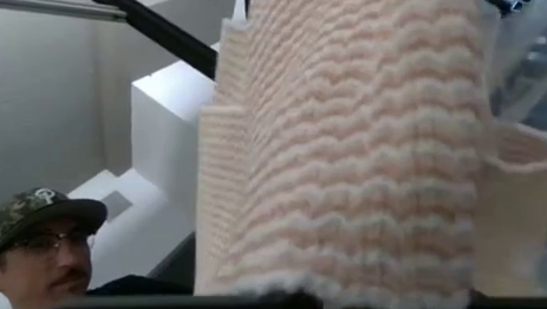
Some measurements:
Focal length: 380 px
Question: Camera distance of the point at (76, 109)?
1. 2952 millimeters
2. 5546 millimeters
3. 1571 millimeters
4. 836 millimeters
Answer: 1

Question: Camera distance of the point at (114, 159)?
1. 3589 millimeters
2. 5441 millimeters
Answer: 1

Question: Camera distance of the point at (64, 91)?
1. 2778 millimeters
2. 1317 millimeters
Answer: 1

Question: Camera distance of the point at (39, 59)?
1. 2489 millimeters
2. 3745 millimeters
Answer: 1

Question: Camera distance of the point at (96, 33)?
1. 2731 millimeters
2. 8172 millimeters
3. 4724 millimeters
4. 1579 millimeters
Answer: 1

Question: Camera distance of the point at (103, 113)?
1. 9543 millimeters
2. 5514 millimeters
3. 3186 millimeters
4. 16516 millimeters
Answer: 3

